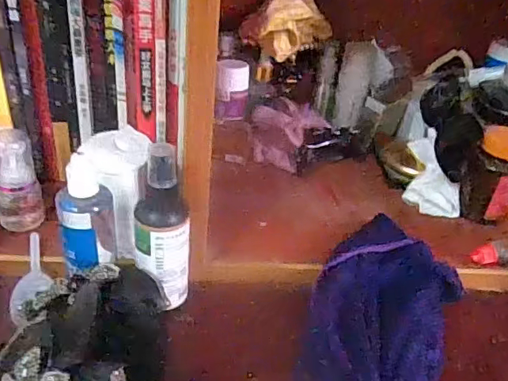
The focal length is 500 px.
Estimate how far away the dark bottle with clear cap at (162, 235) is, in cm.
35.4
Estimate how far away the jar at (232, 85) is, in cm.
53.3
